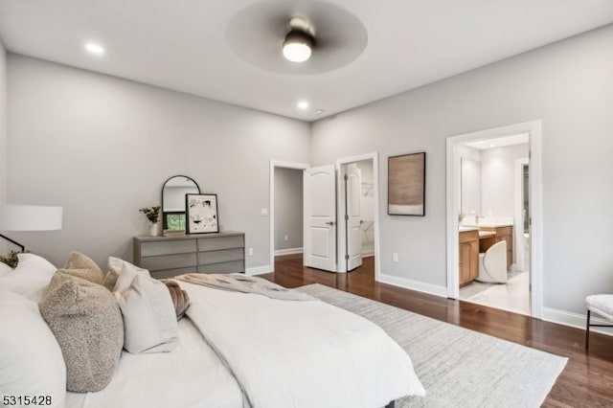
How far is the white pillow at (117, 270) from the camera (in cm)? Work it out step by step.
Edge pixels: (105, 274), (150, 274)
True size ≈ 27.1 cm
Size in pixels = 150 - 105 = 45 px
Focal length ≈ 300 px
Distance = focal length * true size / size in pixels = 300 * 27.1 / 45 = 180.7 cm
